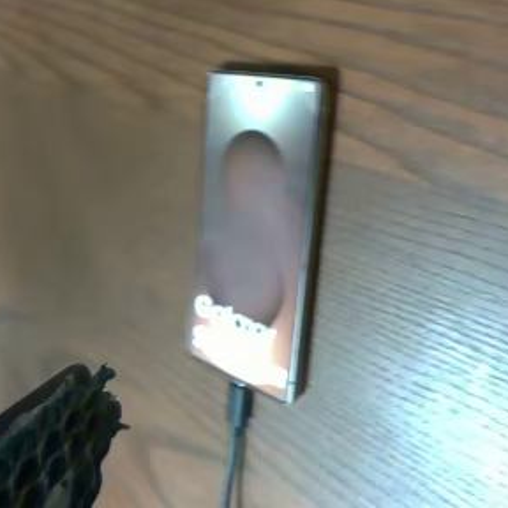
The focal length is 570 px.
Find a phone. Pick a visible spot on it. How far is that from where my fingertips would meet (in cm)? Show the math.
Where the fingertips would meet: at (313, 398), depth ≈ 9.5 cm
Phone: at (267, 110), depth ≈ 27.8 cm
Ahead = object depth − fingertip depth = 27.8 − 9.5 = 18.3 cm
Right of the fingertips ≈ -2.3 cm
Down from the fingertips ≈ -7.2 cm
Total distance = √(ahead² + right² + down²) = √(18.3² + (-2.3)² + (-7.2)²) = 19.8 cm
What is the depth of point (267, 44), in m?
0.289
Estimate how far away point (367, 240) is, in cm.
26.3
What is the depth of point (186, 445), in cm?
34.6
